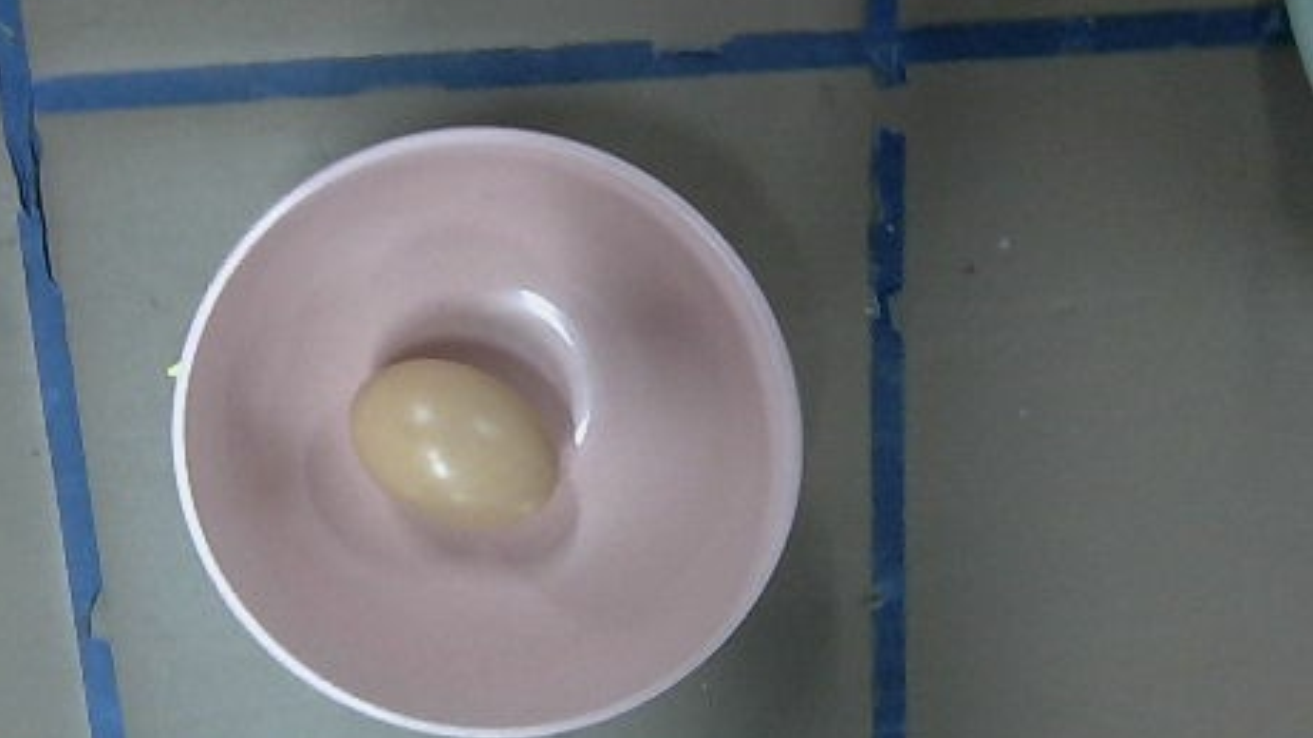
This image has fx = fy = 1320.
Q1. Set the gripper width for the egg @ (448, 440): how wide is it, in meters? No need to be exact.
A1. 0.06 m.

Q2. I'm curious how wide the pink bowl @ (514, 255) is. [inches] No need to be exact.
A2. 6 in.

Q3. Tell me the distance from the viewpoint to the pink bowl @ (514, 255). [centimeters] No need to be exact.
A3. 36 cm.

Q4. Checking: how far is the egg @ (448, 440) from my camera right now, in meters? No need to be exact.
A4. 0.34 m.

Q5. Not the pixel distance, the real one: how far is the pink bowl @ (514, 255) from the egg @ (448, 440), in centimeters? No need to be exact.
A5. 5 cm.

